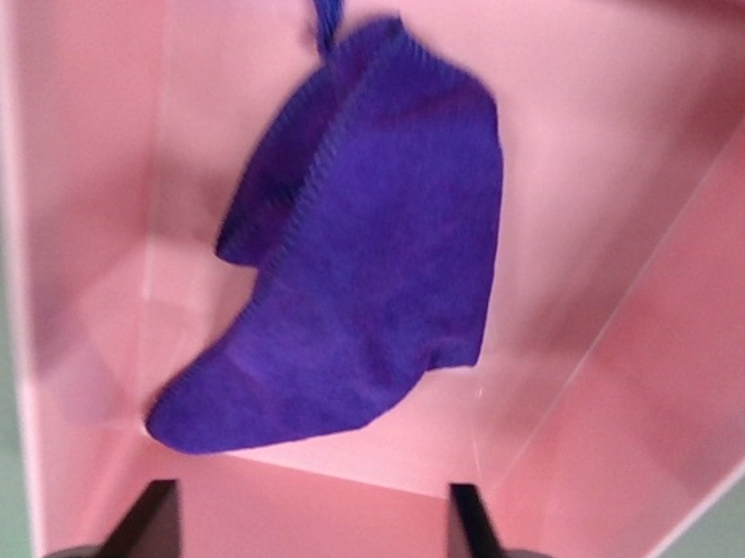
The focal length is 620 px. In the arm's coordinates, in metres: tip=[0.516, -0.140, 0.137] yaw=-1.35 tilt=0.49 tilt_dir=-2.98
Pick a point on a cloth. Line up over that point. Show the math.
Cloth: at (356, 252)
Where the gripper would land: (337, 291)
Offset right in the picture ≈ 0.007 m
Offset up in the picture ≈ 0.019 m
Picture right, in the arm's axes = (cos(yaw), sin(yaw)) = (cos(-1.35), sin(-1.35)) = (0.219, -0.976)
Picture up, in the arm's axes = (-sin(yaw), cos(yaw)) = (0.976, 0.219)
Move = offset right × picture right + offset up × picture up = 0.007 × (0.219, -0.976) + 0.019 × (0.976, 0.219) = (0.020, -0.003) m
Target = tip + move = (0.516, -0.140) + (0.020, -0.003) = (0.536, -0.143) m
Length of the move = √(0.020² + (-0.003)²) = 0.02022 m
Lined up before the move (within 0.02 m)? 0.02022 ≥ 0.02, so no
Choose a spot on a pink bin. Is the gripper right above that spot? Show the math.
Pink bin: at (709, 298)
Where the gripper would land: (337, 291)
Offset right in the picture ≈ 0.143 m
Offset up in the picture ≈ 0.005 m
Picture right, in the arm's axes = (cos(yaw), sin(yaw)) = (cos(-1.35), sin(-1.35)) = (0.219, -0.976)
Picture up, in the arm's axes = (-sin(yaw), cos(yaw)) = (0.976, 0.219)
Move = offset right × picture right + offset up × picture up = 0.143 × (0.219, -0.976) + 0.005 × (0.976, 0.219) = (0.036, -0.138) m
Target = tip + move = (0.516, -0.140) + (0.036, -0.138) = (0.552, -0.278) m
Length of the move = √(0.036² + (-0.138)²) = 0.143 m
Lined up (within 0.02 m)? 0.143 ≥ 0.02, so no
